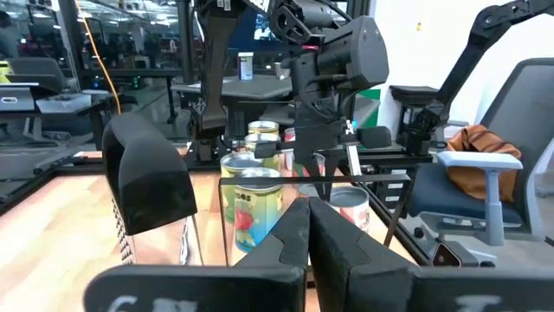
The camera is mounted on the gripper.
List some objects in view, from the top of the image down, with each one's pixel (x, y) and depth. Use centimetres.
gray office chair: [521, 113]; 120.5 cm
gray office chair: [33, 127]; 240.6 cm
brown leather bag: [477, 138]; 128.2 cm
red and white can: [347, 194]; 40.2 cm
yellow food can: [258, 207]; 35.6 cm

